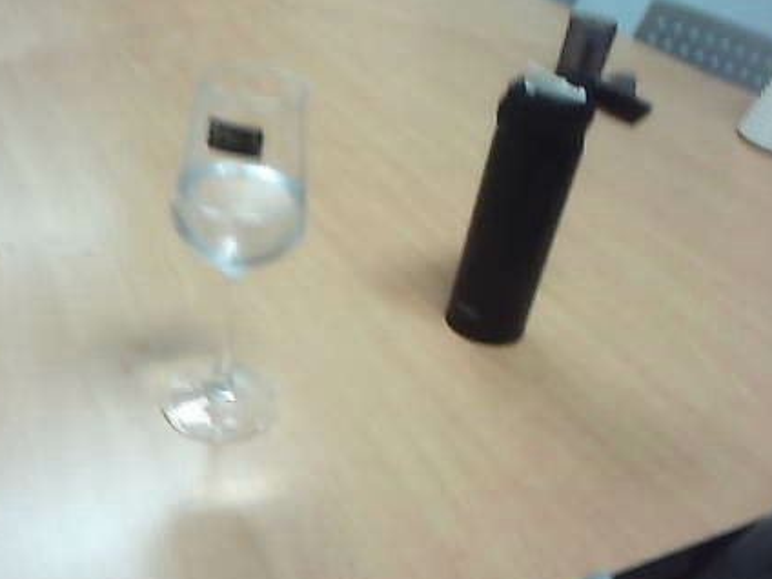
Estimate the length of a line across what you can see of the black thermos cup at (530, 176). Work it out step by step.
Real size ≈ 6.0 cm
Opposite edges: (486, 163), (568, 189)
Size in pixels = √((568 − 486)² + (189 − 163)²) = 86 px
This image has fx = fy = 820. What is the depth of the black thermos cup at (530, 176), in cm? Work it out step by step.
Depth = focal length × real size ÷ size in pixels = 820 × 6.0 ÷ 86 = 57.2 cm
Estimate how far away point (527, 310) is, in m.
0.646
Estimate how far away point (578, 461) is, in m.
0.544
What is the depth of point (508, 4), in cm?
177.2
